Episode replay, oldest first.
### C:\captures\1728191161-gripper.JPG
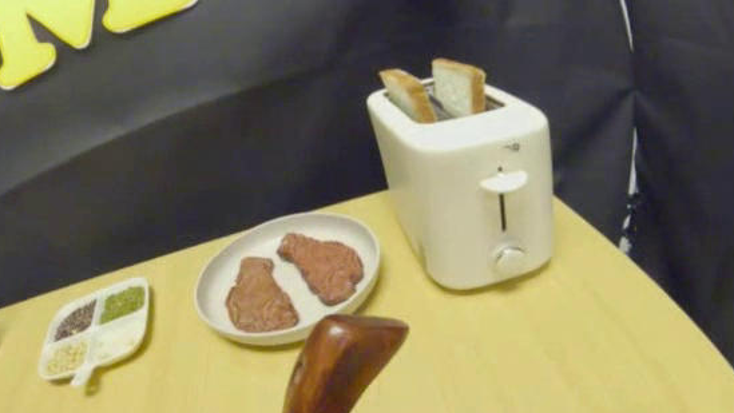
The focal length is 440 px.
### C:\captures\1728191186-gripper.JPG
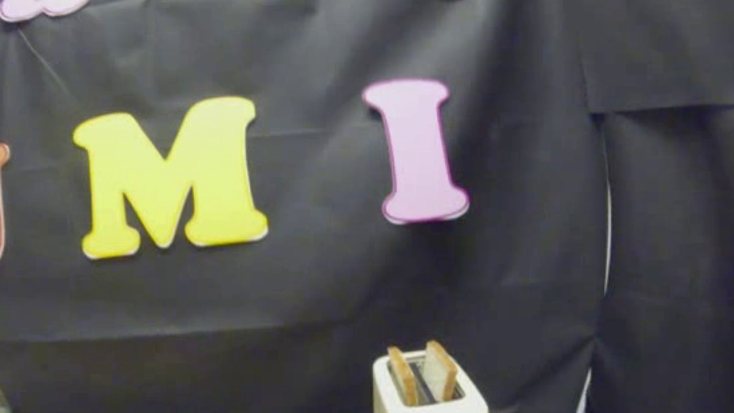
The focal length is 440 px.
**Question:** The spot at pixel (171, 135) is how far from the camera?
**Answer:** Around 29.7 inches.

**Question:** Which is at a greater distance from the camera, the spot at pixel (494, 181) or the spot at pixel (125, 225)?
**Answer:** I think the spot at pixel (494, 181).

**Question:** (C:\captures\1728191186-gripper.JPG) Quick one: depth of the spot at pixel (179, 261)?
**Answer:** I'd estimate 28.9 inches.

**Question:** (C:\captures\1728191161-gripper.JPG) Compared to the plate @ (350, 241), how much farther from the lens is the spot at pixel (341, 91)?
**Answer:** I'd say 6.0 inches.

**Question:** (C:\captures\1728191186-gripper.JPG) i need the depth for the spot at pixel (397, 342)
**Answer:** Maybe 31.7 inches.

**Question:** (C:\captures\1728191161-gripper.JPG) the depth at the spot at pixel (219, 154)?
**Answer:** 24.7 inches.

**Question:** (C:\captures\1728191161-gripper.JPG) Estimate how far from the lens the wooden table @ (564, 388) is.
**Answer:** Depth: 10.3 inches.

